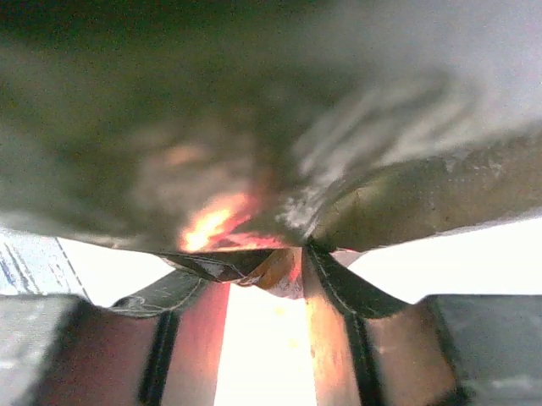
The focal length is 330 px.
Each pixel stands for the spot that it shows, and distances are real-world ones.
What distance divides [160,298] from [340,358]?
4.3 centimetres

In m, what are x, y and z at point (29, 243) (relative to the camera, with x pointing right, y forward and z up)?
(-0.267, 0.360, -0.044)

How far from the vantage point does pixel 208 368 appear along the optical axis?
0.309 feet

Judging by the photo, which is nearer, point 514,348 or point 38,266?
point 514,348

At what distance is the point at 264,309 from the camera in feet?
1.08

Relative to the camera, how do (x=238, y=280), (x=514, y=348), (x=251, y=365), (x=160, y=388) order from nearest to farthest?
(x=514, y=348) < (x=160, y=388) < (x=238, y=280) < (x=251, y=365)

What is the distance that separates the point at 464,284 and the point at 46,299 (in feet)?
1.47

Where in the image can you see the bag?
(212,127)

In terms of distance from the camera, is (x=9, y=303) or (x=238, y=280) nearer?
(x=9, y=303)

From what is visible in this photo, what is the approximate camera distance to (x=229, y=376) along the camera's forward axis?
32.1cm

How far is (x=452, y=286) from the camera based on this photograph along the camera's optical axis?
0.39 m

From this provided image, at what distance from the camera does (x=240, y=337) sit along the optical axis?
1.061 ft

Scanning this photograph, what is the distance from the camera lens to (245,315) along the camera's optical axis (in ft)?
1.07

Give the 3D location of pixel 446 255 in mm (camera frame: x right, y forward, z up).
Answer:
(210, 397, -63)

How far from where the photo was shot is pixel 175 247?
0.252 feet

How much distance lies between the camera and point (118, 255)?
14.41 inches

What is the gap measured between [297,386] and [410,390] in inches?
14.35

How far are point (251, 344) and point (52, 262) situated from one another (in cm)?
23.5
